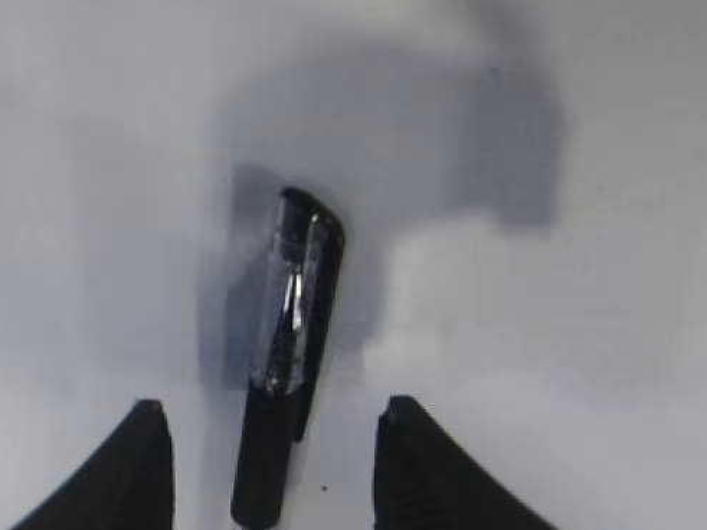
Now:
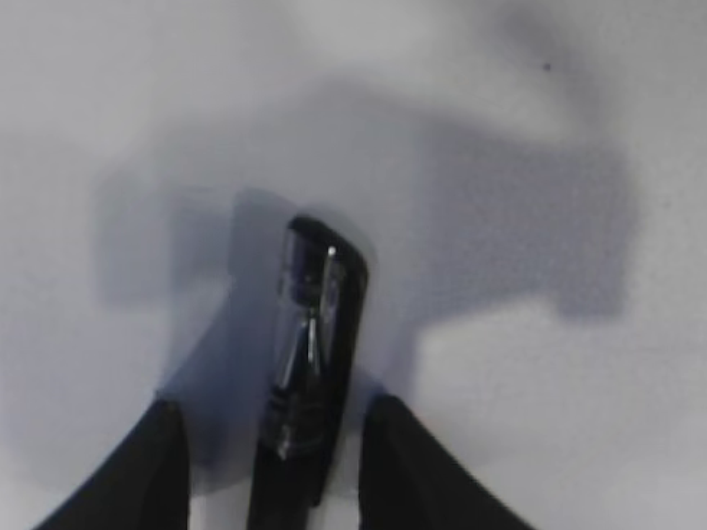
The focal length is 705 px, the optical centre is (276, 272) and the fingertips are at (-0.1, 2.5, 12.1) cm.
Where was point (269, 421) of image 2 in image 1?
[259, 362]
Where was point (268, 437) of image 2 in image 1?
[258, 376]
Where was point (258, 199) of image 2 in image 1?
[254, 172]
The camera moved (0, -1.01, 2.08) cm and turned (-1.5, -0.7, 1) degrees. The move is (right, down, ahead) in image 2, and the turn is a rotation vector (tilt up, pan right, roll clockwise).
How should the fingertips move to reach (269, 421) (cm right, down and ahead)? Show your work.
Match in image 1: (259, 362)
Lens distortion: small
With the camera's turn undone = (259, 362) rotated by (1.5, 0.7, -1) degrees = (269, 343)
Shift in y = 343 - 421 = -78 px
Pixels from centre = 343 - 272 = 71 px
Depth = (focal length · move down - pixels from centre · move ahead) / shift = (705 · (-1.01) - 71 · 2.08) / (-78) = (-712.05 - 147.68) / (-78) = -859.73 / (-78) = 11.0 cm
Right of the camera = (x - centre x) · depth / focal length = (269 - 276) · 11.0 / 705 = -0.1 cm
Down from the camera = (y - centre y) · depth / focal length = (421 - 272) · 11.0 / 705 = 2.3 cm
From the fingertips = (right, down, depth) - fingertips = (-0.1, 2.3, 11.0) - (-0.1, 2.5, 12.1) = (0.0, -0.2, -1.1) cm
Is that point where the fingertips would close? yes
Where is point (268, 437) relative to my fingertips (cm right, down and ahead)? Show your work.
Match in image 1: (258, 376)
Lens distortion: small
With the camera's turn undone = (258, 376) rotated by (1.5, 0.7, -1) degrees = (268, 357)
Shift in y = 357 - 437 = -80 px
Pixels from centre = 357 - 272 = 85 px
Depth = (focal length · move down - pixels from centre · move ahead) / shift = (705 · (-1.01) - 85 · 2.08) / (-80) = (-712.05 - 176.8) / (-80) = -888.85 / (-80) = 11.1 cm
Right of the camera = (x - centre x) · depth / focal length = (268 - 276) · 11.1 / 705 = -0.1 cm
Down from the camera = (y - centre y) · depth / focal length = (437 - 272) · 11.1 / 705 = 2.6 cm
From the fingertips = (right, down, depth) - fingertips = (-0.1, 2.6, 11.1) - (-0.1, 2.5, 12.1) = (0.0, 0.1, -1.0) cm
Is that point where the fingertips would close? yes
